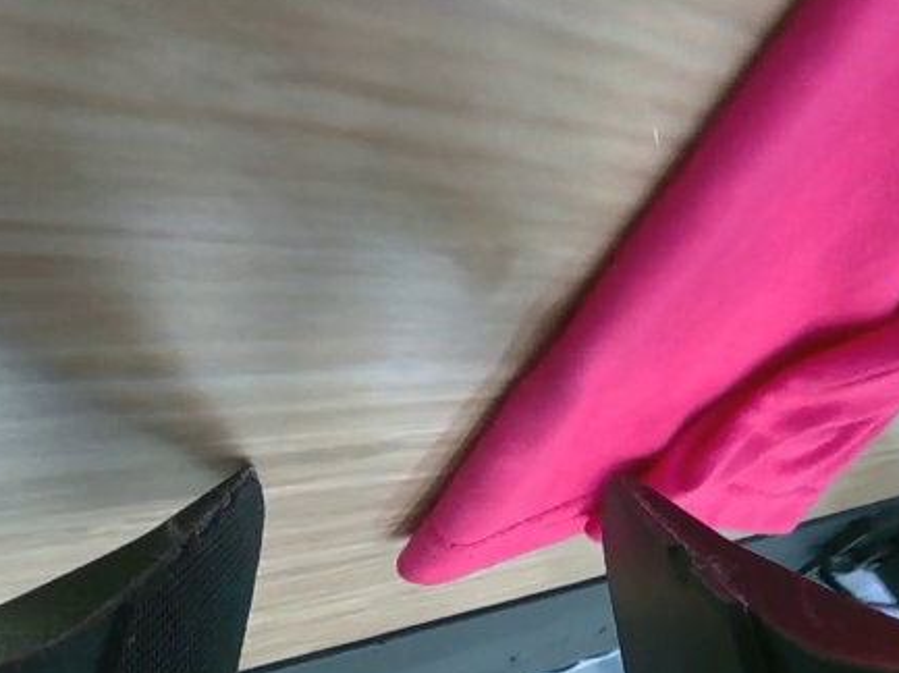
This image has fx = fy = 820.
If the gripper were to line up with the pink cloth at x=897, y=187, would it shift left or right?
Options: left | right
right

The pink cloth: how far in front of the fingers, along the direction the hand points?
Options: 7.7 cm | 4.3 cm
4.3 cm

